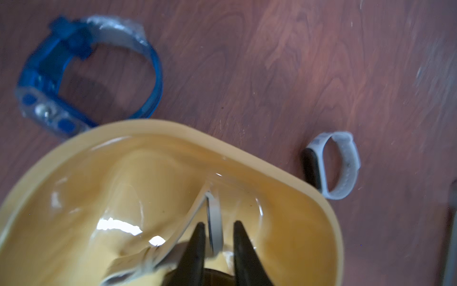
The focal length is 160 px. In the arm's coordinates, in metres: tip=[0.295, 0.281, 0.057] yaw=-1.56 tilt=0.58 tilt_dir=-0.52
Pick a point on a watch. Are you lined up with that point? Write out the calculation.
Watch: at (214, 217)
Going straight down, the gripper lands at: (221, 232)
Gap right in the image ≈ -0.006 m
Gap up in the image ≈ 0.010 m
Image right, in the arm's axes = (cos(yaw), sin(yaw)) = (cos(-1.56), sin(-1.56)) = (0.011, -1.000)
Image up, in the arm's axes = (-sin(yaw), cos(yaw)) = (1.000, 0.011)
Move = gap right · image right + gap up · image up = -0.006 · (0.011, -1.000) + 0.010 · (1.000, 0.011) = (0.010, 0.006) m
New position = tip + move = (0.295, 0.281) + (0.010, 0.006) = (0.305, 0.287) m
Distance to move = √(0.010² + 0.006²) = 0.012 m
Lined up (within 0.02 m)? 0.012 < 0.02, so yes
